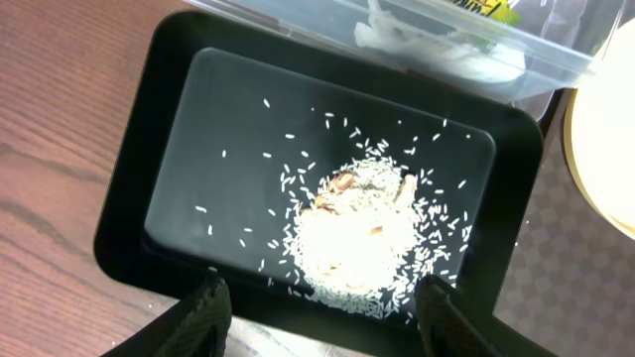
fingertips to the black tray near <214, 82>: Left by 80 mm, then up by 30 mm, then forward by 184 mm.
